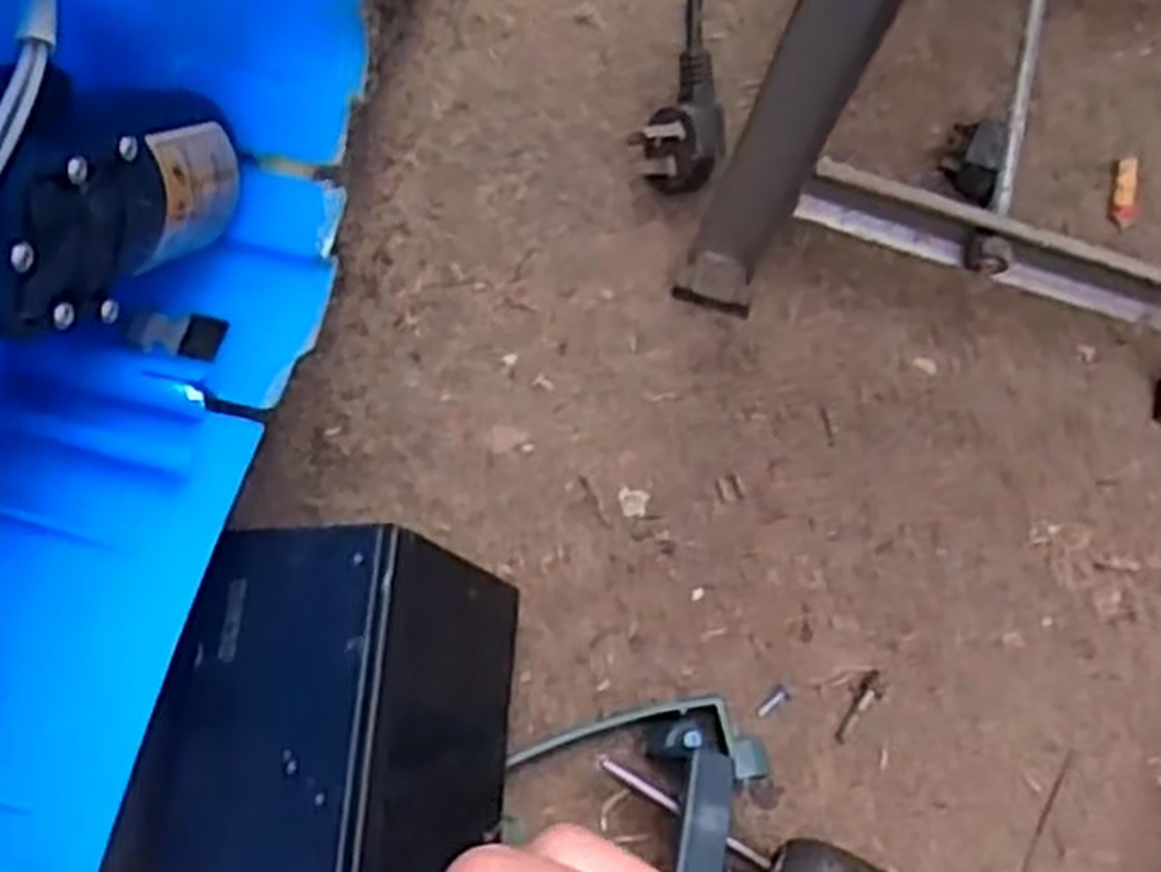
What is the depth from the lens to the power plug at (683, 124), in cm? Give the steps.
Edge pixels: (710, 62), (643, 175)
Real size across the view ≈ 6.0 cm
Size in pixels = sqrt((710 - 643)^2 + (175 - 62)^2) = 131 px
Focal length ≈ 1170 px
Distance = focal length * real size / size in pixels = 1170 * 6.0 / 131 = 53.6 cm
